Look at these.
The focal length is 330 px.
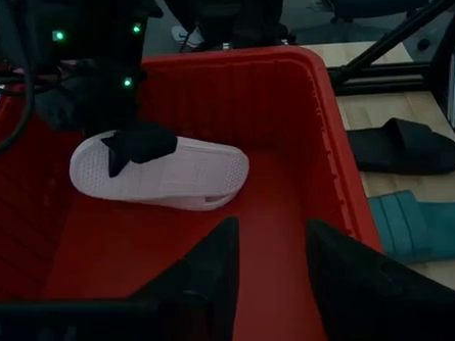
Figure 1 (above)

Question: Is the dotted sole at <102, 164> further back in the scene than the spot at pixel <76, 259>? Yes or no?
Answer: No

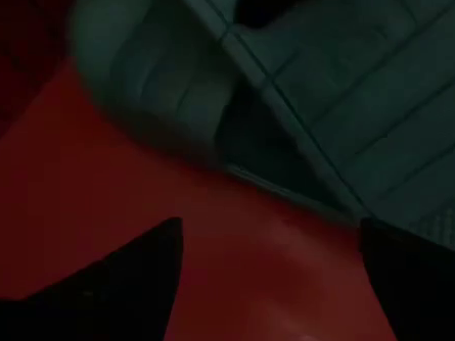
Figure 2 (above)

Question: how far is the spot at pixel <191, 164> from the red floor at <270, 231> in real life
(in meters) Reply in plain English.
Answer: Approximately 0.067 m.

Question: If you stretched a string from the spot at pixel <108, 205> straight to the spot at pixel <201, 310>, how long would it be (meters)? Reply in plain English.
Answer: Somewhere around 0.088 m.

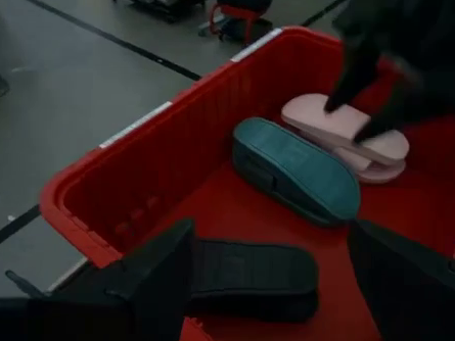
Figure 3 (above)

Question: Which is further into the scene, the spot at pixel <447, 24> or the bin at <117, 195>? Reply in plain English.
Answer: The bin at <117, 195> is deeper.

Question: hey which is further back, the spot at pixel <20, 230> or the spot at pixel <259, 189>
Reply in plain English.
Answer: I'd go with the spot at pixel <20, 230>.

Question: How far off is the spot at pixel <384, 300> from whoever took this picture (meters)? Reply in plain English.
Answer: 0.082 m.

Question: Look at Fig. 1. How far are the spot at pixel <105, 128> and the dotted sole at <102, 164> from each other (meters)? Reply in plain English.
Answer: About 0.047 m apart.

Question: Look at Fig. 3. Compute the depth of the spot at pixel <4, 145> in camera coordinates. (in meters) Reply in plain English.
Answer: That's 2.091 m.

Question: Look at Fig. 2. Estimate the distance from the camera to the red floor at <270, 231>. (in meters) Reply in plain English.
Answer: That's 0.209 m.

